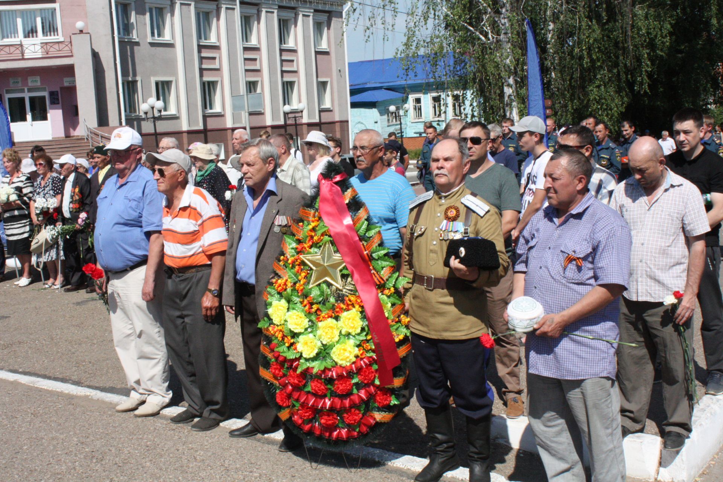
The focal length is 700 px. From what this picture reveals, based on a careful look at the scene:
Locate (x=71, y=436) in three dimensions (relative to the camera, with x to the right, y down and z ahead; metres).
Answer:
(-2.17, 1.47, 5.22)

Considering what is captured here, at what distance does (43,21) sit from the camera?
33.8 metres

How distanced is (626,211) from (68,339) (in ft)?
21.6

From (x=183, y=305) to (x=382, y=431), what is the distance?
1825mm

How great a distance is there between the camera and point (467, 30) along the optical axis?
17469 millimetres

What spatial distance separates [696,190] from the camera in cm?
425

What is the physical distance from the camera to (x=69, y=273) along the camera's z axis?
11.3 m

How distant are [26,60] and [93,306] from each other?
27547mm

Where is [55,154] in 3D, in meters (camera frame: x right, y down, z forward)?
(-13.97, -3.96, 31.72)

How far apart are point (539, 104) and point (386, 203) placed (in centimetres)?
451

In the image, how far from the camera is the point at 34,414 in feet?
18.8

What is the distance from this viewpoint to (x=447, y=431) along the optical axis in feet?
13.6

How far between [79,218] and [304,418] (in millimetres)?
7439

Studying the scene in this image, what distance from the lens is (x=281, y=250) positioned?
4.68 metres

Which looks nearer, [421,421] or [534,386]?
[534,386]

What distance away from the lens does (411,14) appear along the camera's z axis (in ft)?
57.9

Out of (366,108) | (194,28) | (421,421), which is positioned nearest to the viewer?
(421,421)

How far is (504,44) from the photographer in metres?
17.2

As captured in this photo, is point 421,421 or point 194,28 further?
point 194,28

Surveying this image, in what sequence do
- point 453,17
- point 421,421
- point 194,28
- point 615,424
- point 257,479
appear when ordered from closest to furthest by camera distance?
point 615,424
point 257,479
point 421,421
point 453,17
point 194,28

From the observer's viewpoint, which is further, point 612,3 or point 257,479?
point 612,3

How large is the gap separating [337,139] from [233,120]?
27.9 m

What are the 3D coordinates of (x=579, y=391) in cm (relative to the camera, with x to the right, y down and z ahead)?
(113, 78, 360)
